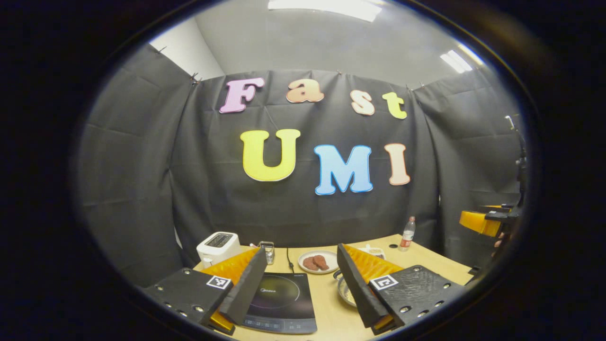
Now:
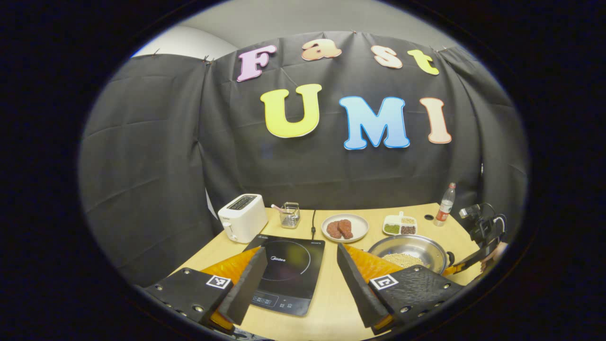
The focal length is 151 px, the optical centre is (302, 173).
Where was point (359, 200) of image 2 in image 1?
[327, 238]
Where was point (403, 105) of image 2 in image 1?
[369, 153]
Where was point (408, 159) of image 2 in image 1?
[371, 201]
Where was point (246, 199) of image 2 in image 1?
[222, 237]
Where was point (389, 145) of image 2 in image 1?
[355, 190]
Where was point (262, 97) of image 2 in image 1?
[242, 136]
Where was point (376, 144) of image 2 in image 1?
[343, 189]
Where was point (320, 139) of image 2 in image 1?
[294, 184]
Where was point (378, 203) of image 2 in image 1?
[344, 240]
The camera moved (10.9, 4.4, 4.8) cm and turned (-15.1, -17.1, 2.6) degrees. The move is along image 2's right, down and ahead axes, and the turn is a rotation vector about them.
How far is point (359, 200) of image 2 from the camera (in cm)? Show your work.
Same point in image 1: (327, 238)
Lens distortion: too large to triangulate
Depth ≈ 82.2 cm
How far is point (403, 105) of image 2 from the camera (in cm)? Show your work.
Same point in image 1: (369, 153)
Lens distortion: too large to triangulate
Depth ≈ 63.3 cm
